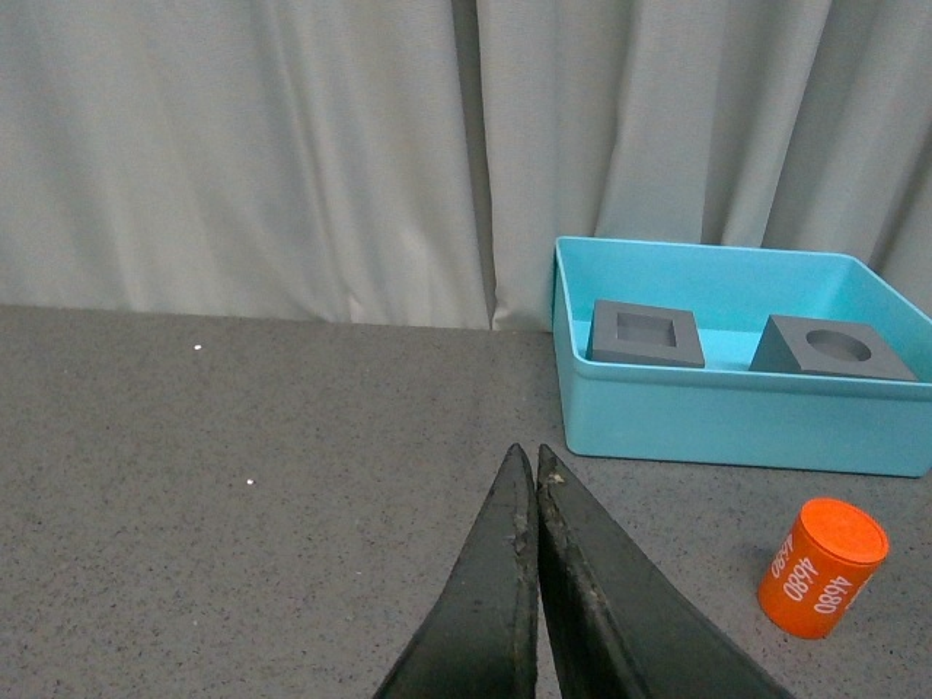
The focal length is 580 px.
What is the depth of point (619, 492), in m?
0.462
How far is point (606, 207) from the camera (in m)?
0.587
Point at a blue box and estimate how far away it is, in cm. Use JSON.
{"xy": [728, 423], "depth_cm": 45.6}
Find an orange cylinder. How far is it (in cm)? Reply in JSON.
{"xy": [823, 565], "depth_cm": 32.8}
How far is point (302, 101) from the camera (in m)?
0.544
